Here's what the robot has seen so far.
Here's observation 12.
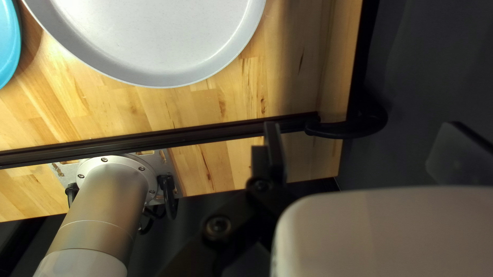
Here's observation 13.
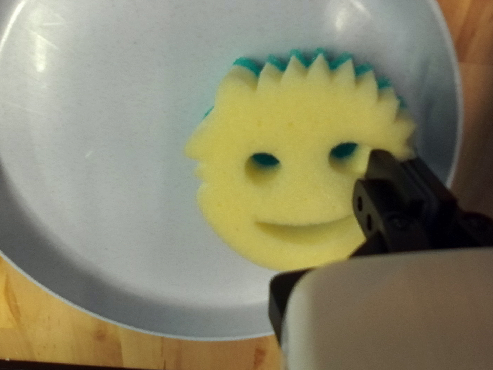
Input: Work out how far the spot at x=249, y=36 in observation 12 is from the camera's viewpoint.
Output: 31.4 cm
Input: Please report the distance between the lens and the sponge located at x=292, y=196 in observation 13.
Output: 16.1 cm
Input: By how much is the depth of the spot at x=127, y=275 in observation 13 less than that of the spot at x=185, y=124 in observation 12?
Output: 16.5 cm
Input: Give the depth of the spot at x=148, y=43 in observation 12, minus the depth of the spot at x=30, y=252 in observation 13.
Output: 11.3 cm
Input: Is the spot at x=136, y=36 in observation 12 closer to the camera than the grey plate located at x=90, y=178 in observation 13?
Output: no
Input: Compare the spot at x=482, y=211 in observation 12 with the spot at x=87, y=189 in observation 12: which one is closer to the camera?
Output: the spot at x=482, y=211 in observation 12
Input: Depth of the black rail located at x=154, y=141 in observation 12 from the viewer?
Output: 40.2 cm
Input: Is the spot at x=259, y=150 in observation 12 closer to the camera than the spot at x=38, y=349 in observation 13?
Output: yes
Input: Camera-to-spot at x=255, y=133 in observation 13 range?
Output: 14.9 cm
